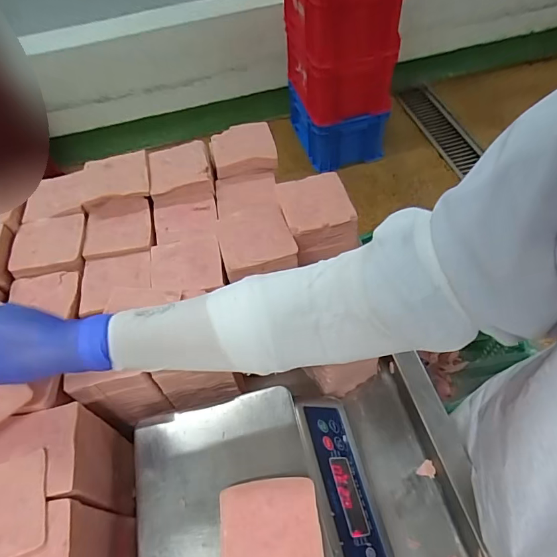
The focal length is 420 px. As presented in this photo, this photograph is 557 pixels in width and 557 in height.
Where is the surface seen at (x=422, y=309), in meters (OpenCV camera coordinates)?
(0.098, 0.023, 0.284)

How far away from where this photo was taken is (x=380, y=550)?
1.436 feet

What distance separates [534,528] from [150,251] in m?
0.492

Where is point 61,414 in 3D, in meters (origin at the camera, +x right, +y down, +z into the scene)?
(-0.224, 0.142, 0.423)

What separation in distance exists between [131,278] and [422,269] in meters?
0.375

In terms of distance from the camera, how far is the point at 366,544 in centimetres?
43.0

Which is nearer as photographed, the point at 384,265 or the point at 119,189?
the point at 384,265

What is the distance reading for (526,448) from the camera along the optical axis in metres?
0.289

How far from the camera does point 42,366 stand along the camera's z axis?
0.350 m

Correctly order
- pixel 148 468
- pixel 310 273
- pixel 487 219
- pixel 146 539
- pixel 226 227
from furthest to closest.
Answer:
pixel 226 227
pixel 148 468
pixel 146 539
pixel 310 273
pixel 487 219

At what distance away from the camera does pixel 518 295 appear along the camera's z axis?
25.6 cm

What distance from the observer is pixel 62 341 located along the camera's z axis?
0.353 meters

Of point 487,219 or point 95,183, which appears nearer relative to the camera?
point 487,219

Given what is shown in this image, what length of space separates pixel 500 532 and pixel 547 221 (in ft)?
0.903

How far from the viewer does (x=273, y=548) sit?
362mm

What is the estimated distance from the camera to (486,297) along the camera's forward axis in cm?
26.5

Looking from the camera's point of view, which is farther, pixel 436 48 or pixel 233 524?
pixel 436 48

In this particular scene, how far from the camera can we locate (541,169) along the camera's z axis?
0.222m

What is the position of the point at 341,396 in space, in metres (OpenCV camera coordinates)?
(0.090, 0.174, 0.592)

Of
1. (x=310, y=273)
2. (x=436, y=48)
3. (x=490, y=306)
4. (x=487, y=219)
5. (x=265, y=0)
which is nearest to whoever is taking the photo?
(x=487, y=219)

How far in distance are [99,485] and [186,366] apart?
0.187 meters

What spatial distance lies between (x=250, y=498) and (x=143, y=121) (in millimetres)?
2135

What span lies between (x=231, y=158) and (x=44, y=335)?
1.216 feet
